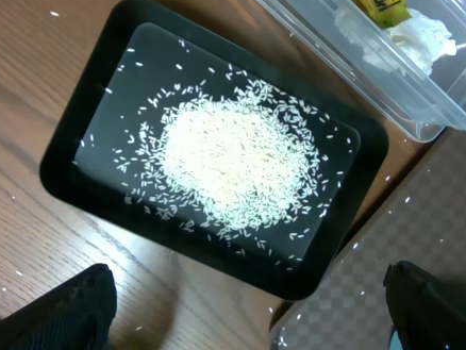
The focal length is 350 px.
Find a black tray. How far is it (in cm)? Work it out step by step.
Location: (280, 265)
Edges: (78, 86), (350, 222)
Size in pixels = sqrt((350 - 78)^2 + (222 - 86)^2) = 304 px
True size: about 28.1 cm
Depth = focal length * true size / size in pixels = 350 * 28.1 / 304 = 32.4 cm
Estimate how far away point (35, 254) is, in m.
0.338
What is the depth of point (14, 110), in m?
0.324
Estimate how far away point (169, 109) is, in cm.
33.5
